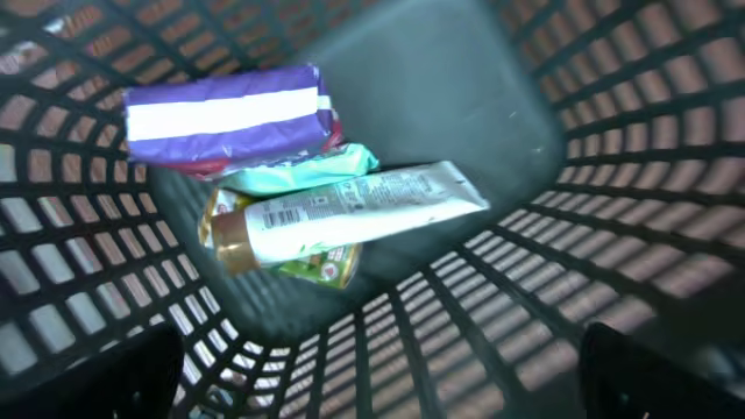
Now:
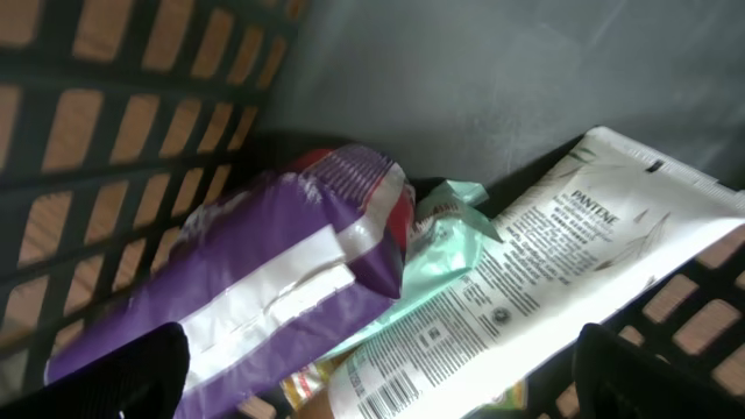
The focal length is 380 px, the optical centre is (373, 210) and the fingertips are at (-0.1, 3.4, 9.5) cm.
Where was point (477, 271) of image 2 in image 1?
[357, 187]
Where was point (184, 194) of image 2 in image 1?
[206, 59]
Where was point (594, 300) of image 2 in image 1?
[404, 215]
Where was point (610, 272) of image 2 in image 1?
[417, 206]
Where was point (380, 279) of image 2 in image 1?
[324, 122]
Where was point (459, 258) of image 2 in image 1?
[353, 167]
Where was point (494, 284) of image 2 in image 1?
[362, 195]
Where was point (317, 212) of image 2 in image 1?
[314, 81]
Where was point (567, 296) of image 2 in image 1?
[394, 208]
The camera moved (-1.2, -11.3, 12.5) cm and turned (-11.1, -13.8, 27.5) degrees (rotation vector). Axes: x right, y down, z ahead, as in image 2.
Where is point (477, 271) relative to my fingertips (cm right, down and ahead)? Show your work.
Same point in image 1: (357, 187)
Lens distortion: small
With the camera's turn undone = (357, 187) rotated by (11.1, 13.8, -27.5) degrees = (420, 101)
Parallax in y = 101 - 271 = -170 px
Pixels from centre = 101 - 210 = -109 px
Depth = (focal length * move down - pixels from centre * move ahead) / parallax = (380 * (-11.3) - (-109) * 12.5) / (-170) = (-4294 - (-1362.5)) / (-170) = -2931.5 / (-170) = 17.2 cm
Right of the camera = (x - centre x) * depth / focal length = (477 - 373) * 17.2 / 380 = 4.7 cm
Down from the camera = (y - centre y) * depth / focal length = (271 - 210) * 17.2 / 380 = 2.8 cm
Offset = (right, down, depth) - fingertips = (4.7, 2.8, 17.2) - (-0.1, 3.4, 9.5) = (4.8, -0.6, 7.7) cm
If I closed now, would that point be between the fingertips? no
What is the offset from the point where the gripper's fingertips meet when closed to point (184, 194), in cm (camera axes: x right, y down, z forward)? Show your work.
Same point in image 1: (206, 59)
Lens distortion: small
With the camera's turn undone = (206, 59) rotated by (11.1, 13.8, -27.5) degrees = (230, 63)
Parallax in y = 63 - 194 = -131 px
Pixels from centre = 63 - 210 = -147 px
Depth = (focal length * move down - pixels from centre * move ahead) / parallax = (380 * (-11.3) - (-147) * 12.5) / (-131) = (-4294 - (-1837.5)) / (-131) = -2456.5 / (-131) = 18.8 cm
Right of the camera = (x - centre x) * depth / focal length = (184 - 373) * 18.8 / 380 = -9.4 cm
Down from the camera = (y - centre y) * depth / focal length = (194 - 210) * 18.8 / 380 = -0.8 cm
Offset = (right, down, depth) - fingertips = (-9.4, -0.8, 18.8) - (-0.1, 3.4, 9.5) = (-9.3, -4.2, 9.3) cm
If I closed now, would that point be between the fingertips? no
